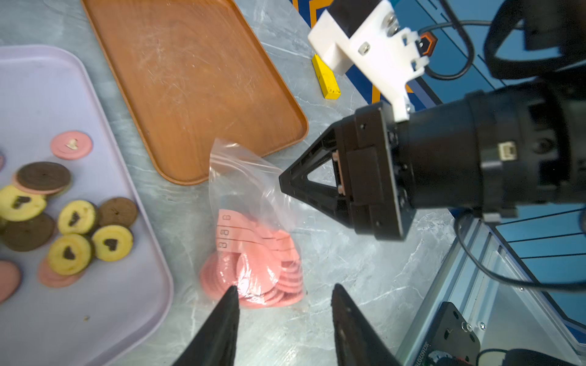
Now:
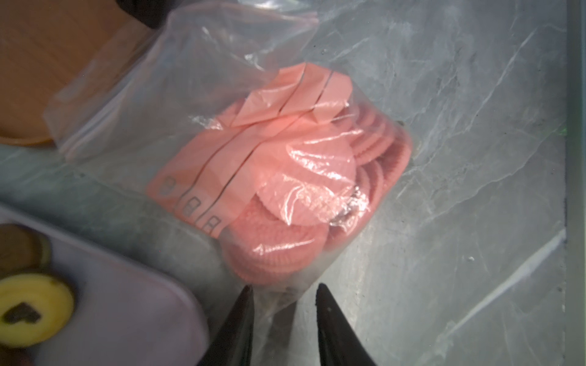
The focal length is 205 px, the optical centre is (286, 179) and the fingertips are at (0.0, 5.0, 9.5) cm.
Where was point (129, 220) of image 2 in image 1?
[171, 233]
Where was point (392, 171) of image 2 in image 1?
[283, 301]
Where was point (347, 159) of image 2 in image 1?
[272, 281]
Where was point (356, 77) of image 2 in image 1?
[309, 245]
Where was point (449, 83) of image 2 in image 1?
[350, 281]
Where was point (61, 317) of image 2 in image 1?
[121, 255]
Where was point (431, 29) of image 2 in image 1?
[357, 248]
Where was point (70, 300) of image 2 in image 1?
[129, 249]
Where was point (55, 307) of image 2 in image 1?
[123, 249]
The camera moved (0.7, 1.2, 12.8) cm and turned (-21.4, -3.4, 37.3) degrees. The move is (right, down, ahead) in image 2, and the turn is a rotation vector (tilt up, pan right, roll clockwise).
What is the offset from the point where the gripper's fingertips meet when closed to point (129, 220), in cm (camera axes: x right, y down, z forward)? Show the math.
In image 1: (171, 233)
Lens distortion: small
With the camera's turn undone = (171, 233) rotated by (21.4, 3.4, -37.3) degrees = (221, 209)
Parallax in x = 221 - 129 = 92 px
Pixels from centre = 221 - 286 = -65 px
Depth = (focal length · move right - pixels from centre · move ahead) / parallax = (205 · 0.7 - (-65) · 12.8) / 92 = (143.5 - (-832)) / 92 = 975.5 / 92 = 10.6 cm
Right of the camera = (x - centre x) · depth / focal length = (129 - 286) · 10.6 / 205 = -8.1 cm
Down from the camera = (y - centre y) · depth / focal length = (220 - 179) · 10.6 / 205 = 2.1 cm
From the fingertips = (right, down, depth) - fingertips = (-8.1, 2.1, 10.6) - (0.0, 5.0, 9.5) = (-8.1, -2.9, 1.1) cm
Would the fingertips close on that exact spot? no
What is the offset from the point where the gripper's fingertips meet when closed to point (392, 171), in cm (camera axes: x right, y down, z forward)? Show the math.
In image 1: (283, 301)
Lens distortion: small, but non-square pixels can throw off triangulation
Depth ≈ 8.6 cm
Right of the camera = (x - centre x) · depth / focal length = (392 - 286) · 8.6 / 205 = 4.4 cm
Down from the camera = (y - centre y) · depth / focal length = (171 - 179) · 8.6 / 205 = -0.3 cm
From the fingertips = (right, down, depth) - fingertips = (4.4, -0.3, 8.6) - (0.0, 5.0, 9.5) = (4.4, -5.3, -0.9) cm
Would the fingertips close on that exact spot? no
